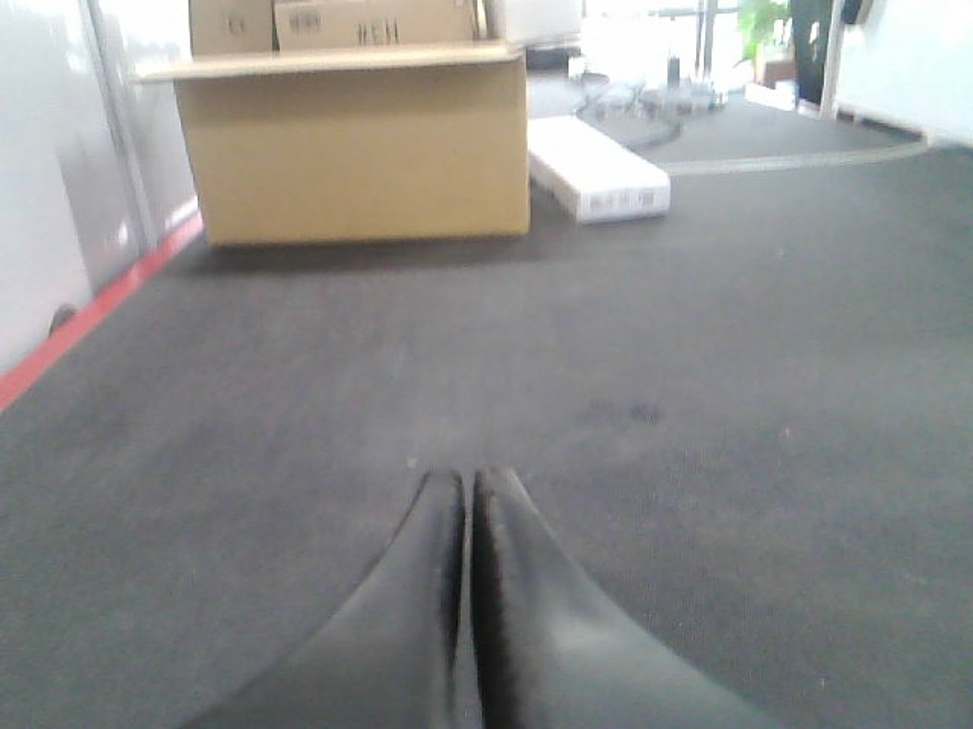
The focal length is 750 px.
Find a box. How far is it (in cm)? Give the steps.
Position in the image: (358, 143)
Endpoints: (189, 152), (525, 137)
Size in pixels = √((525 - 189)² + (152 - 137)²) = 336 px
Real size ≈ 44.6 cm
Distance from the camera = focal length · real size / size in pixels = 750 · 44.6 / 336 = 99.6 cm
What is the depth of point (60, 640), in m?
0.415
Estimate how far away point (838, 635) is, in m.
0.385
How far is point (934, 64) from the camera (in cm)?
140.6
